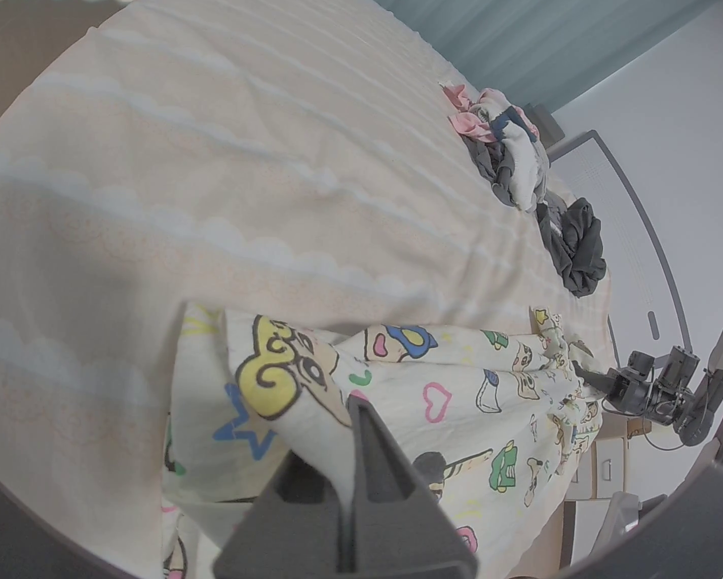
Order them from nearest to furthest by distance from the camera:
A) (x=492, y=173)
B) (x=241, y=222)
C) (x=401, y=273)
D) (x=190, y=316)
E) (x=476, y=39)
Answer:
1. (x=190, y=316)
2. (x=241, y=222)
3. (x=401, y=273)
4. (x=492, y=173)
5. (x=476, y=39)

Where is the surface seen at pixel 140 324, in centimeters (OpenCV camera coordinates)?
(-9.3, 1.7, 8.9)

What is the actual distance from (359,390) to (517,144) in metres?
0.542

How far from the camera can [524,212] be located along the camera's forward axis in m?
0.536

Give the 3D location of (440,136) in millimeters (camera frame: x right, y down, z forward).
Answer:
(127, -237, 363)

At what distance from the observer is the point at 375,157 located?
0.757ft

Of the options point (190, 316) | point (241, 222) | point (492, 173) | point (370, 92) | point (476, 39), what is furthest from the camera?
point (476, 39)

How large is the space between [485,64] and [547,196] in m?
1.089

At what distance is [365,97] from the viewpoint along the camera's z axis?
0.871 feet

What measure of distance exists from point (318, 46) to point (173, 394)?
1.292 ft

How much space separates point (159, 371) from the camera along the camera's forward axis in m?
0.089

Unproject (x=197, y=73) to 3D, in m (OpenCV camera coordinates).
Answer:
(-0.124, -0.163, 0.138)

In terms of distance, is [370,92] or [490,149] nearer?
[370,92]

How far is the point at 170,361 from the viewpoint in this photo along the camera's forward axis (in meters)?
0.094

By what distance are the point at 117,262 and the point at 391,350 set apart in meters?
0.134

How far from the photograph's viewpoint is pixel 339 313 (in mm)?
154

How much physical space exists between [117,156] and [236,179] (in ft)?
0.233

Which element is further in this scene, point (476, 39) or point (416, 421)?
point (476, 39)

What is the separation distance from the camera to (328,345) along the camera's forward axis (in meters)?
0.099

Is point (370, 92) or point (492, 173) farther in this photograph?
point (492, 173)

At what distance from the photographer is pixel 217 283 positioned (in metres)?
0.116

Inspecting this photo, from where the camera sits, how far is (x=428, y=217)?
0.828 feet

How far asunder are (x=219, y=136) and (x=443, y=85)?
654 millimetres
